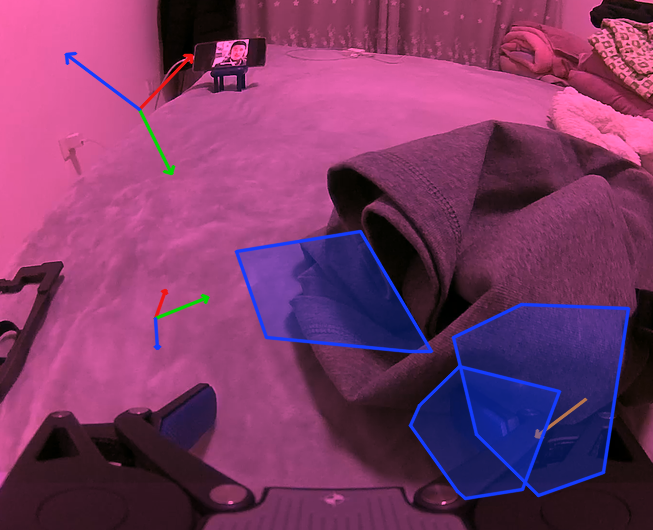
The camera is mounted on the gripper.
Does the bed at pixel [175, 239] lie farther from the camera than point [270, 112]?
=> No.
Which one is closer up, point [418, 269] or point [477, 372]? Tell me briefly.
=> Looks like point [477, 372].
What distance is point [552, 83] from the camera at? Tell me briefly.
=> 164.6 cm.
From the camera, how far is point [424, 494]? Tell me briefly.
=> Roughly 5.7 cm from the viewpoint.
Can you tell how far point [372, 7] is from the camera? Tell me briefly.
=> Close to 184.7 cm.
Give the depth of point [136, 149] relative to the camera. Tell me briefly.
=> Roughly 40.1 cm from the viewpoint.
